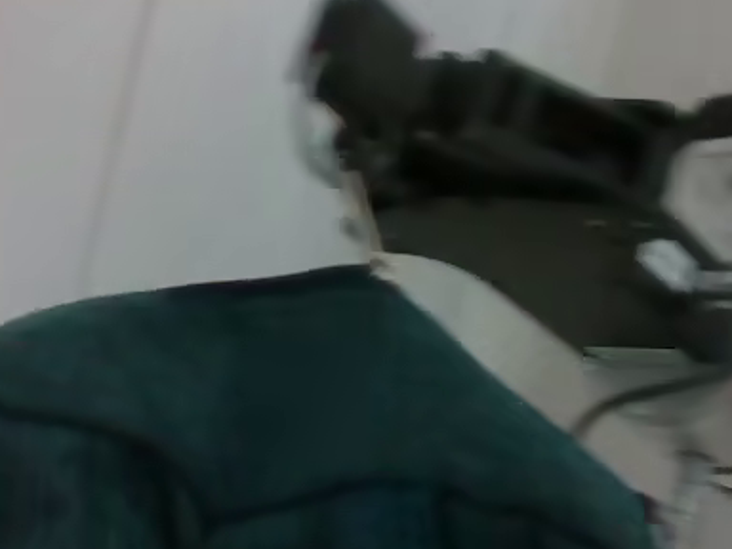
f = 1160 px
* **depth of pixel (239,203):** 706 mm
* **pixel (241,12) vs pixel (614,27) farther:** Pixel (614,27)
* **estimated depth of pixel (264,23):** 680 mm
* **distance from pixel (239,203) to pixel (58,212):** 156 mm
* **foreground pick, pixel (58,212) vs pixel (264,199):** Pixel (58,212)
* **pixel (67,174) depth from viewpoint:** 567 mm
